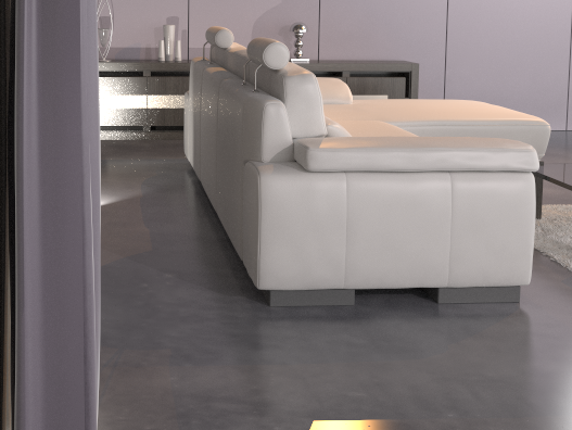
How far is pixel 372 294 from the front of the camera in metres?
3.40

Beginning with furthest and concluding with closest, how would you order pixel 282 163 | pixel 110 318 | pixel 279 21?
pixel 279 21, pixel 282 163, pixel 110 318

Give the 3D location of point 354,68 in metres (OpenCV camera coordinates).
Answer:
(0.50, -1.06, 6.97)

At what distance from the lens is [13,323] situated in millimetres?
1987

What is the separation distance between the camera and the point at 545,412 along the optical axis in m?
2.52

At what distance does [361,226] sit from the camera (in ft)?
10.4

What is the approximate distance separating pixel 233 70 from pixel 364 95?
8.69ft

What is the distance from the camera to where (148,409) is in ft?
7.90

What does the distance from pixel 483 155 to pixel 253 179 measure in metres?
0.75

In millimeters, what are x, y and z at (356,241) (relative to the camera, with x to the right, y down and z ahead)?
(226, 83, 3192)

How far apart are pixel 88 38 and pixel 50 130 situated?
0.76 ft

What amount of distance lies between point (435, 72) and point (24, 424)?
6357 mm

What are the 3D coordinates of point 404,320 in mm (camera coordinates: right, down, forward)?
(368, 328, 3148)

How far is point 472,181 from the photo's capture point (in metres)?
3.23

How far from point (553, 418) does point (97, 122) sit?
143 cm

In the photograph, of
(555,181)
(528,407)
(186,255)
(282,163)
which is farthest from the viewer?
(555,181)

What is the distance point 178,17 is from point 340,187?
426 centimetres

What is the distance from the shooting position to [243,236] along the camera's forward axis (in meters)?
3.42

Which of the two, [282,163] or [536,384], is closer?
[536,384]

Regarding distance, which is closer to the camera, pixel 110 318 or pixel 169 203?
pixel 110 318

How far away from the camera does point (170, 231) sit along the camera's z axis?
4.18 metres

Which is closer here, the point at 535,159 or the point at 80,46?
the point at 80,46

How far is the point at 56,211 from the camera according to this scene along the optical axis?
148 cm
